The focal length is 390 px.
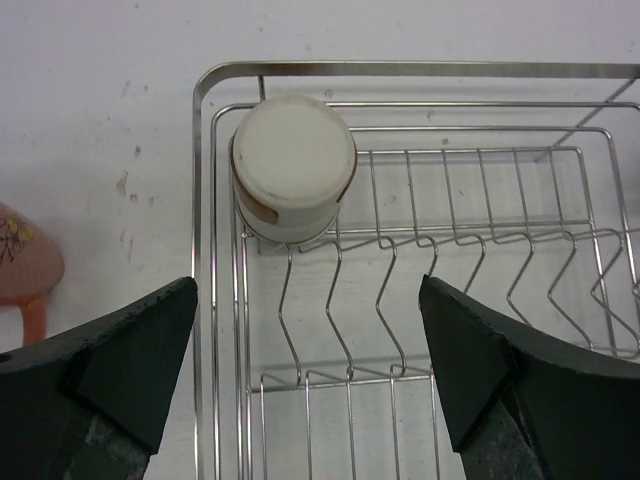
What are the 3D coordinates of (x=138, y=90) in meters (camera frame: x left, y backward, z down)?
(0.153, -0.314, -0.124)

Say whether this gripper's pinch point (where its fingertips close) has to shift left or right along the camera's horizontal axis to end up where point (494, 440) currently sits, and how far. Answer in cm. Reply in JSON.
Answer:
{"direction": "right", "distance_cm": 4.8}

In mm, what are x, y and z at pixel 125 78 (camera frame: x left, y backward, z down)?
(164, -315, -134)

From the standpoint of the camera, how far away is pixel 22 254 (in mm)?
229

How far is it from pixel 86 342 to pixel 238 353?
0.210 m

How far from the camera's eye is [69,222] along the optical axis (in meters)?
0.293

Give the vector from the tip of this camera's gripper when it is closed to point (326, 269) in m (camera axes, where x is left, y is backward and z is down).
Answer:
(-0.008, -0.158, -0.004)

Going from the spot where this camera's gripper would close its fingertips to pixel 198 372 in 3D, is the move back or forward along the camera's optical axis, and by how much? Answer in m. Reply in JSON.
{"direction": "forward", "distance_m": 0.045}

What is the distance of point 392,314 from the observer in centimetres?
30.6

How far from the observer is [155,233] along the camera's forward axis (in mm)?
298

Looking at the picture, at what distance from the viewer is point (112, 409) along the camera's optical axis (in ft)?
0.315

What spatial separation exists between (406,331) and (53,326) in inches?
10.32

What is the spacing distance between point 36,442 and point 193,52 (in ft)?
1.069

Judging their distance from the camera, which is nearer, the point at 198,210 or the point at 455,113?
the point at 198,210

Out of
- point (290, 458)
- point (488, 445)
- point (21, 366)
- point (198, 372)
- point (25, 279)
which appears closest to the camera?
point (21, 366)

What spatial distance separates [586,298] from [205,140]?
0.342m

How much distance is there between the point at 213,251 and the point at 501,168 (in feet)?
0.822

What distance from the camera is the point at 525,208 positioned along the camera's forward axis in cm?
33.1

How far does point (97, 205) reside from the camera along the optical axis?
0.974 feet

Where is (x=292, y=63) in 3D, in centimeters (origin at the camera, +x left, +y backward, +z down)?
(1.8, -21.1, -9.8)

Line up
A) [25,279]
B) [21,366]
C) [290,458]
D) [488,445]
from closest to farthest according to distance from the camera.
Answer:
[21,366] → [488,445] → [25,279] → [290,458]

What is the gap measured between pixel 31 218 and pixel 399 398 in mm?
310

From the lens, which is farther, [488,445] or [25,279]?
[25,279]

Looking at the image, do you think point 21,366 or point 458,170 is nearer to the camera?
point 21,366

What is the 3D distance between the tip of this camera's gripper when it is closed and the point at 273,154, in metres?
0.088

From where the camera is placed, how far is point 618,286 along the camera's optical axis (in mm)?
328

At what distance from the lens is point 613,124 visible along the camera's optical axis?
352 mm
